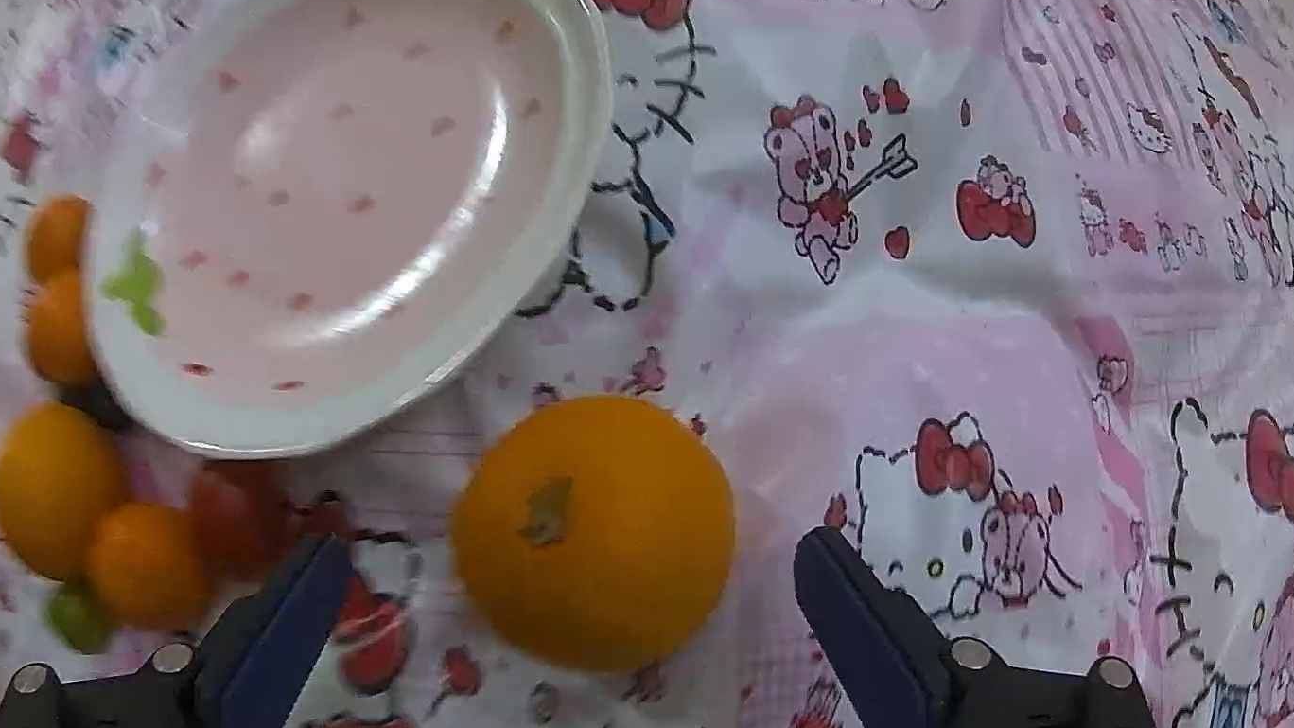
Prompt: More than 1 inch wide: is that true of the orange seen at (594, 523)?
Response: yes

Prompt: Judging from the image, how far is the orange seen at (594, 523) from the cloth seen at (967, 216)?
Response: 5.6 inches

